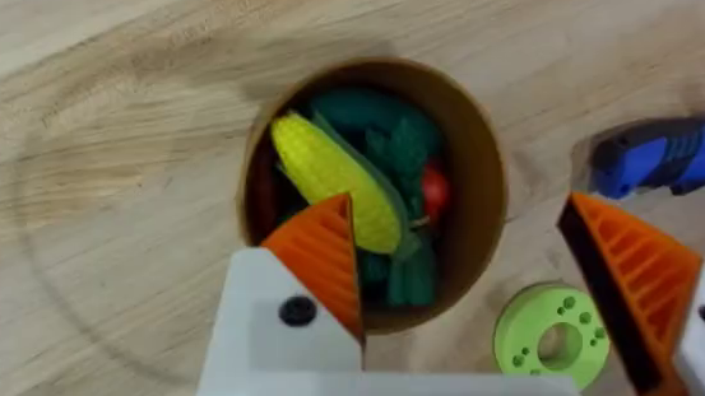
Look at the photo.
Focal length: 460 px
Check whether the distance from the camera to the spot at pixel (318, 5) is below 20 centimeters.
=> Nope
Roughly how far is the vegetable seen at (435, 192) from the bucket seen at (482, 172) in the actual scene? (Unit: cm)
=> 3.2 centimeters
I'd like the distance from the camera to the bucket seen at (482, 172). (Unit: cm)
=> 28.1 centimeters
What's the distance to the spot at pixel (555, 332) from the camera position? (Unit: cm)
=> 35.9 centimeters
Estimate depth: the vegetable seen at (435, 192). (Unit: cm)
=> 29.5 centimeters
Estimate the depth separation of the spot at pixel (555, 199) relative to the spot at pixel (32, 265). (Unit: cm)
=> 6.5 centimeters
How far is the spot at pixel (163, 113) from where the picture was taken? (Unit: cm)
=> 29.8 centimeters
